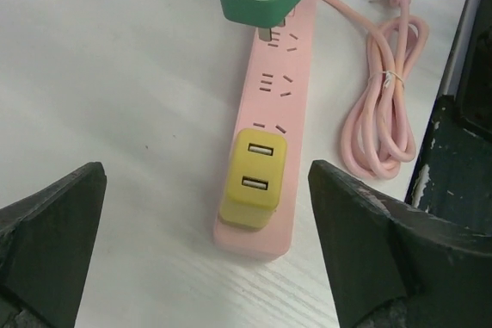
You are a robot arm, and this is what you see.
If the photo were a map with north at the top, would the yellow plug at (250, 199) be north of the pink socket strip at (273, 104)? Answer: No
Scanning this photo from bottom to top, which do you reach first, the pink socket strip at (273, 104) or the yellow plug at (250, 199)? Answer: The yellow plug
Which direction should the yellow plug at (250, 199) be pushed, away from the camera or toward the camera, so it ends up the same distance from the lens as the pink socket strip at (273, 104)? Answer: Away from the camera
